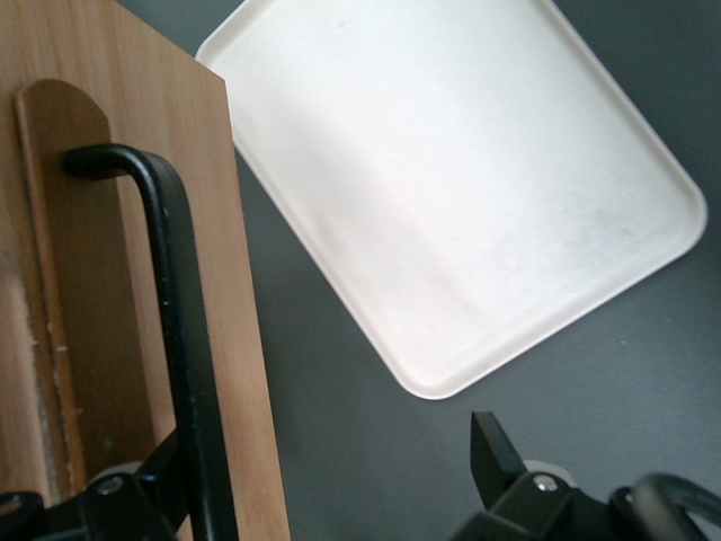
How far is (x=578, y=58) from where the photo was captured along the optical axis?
1.110 ft

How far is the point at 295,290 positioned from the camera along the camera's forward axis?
40.8cm

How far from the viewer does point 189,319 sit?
0.12 m

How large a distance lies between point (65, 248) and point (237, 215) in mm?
111

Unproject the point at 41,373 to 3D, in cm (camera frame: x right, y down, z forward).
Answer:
(-8.8, 2.8, 11.7)

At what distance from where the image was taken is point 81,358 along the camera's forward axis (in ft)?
0.41

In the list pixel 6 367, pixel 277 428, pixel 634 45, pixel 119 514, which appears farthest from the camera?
pixel 277 428

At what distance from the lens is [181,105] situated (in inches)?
7.92

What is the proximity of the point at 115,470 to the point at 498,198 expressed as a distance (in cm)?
32.2

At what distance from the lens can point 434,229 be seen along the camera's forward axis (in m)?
0.37

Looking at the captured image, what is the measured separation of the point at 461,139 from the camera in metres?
0.36

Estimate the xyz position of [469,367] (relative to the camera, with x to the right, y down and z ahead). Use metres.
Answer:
(0.089, 0.083, 0.373)

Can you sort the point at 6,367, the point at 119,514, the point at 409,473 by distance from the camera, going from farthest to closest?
the point at 409,473, the point at 6,367, the point at 119,514

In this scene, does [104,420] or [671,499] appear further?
[104,420]

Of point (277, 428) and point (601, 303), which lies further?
point (277, 428)

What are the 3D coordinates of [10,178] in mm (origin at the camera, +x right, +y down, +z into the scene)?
(-97, -25, 118)

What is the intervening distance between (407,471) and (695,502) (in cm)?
31.3

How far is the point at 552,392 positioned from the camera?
0.36 metres

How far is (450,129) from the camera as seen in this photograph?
364 millimetres

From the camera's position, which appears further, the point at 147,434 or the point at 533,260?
the point at 533,260

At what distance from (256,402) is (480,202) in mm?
244

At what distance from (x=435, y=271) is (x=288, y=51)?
0.24m

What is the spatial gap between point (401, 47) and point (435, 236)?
16.4 cm
